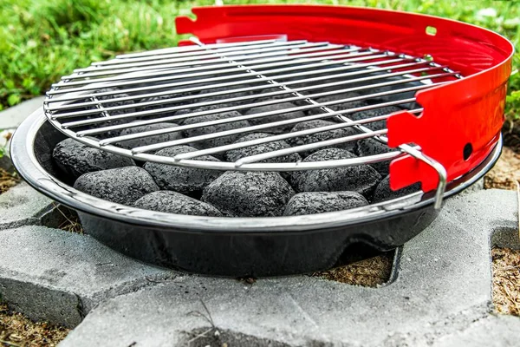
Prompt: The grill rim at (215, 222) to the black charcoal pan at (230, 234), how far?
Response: 1.1 cm

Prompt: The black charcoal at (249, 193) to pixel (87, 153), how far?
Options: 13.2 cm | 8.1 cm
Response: 13.2 cm

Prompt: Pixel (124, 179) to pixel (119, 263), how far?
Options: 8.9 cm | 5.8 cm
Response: 5.8 cm

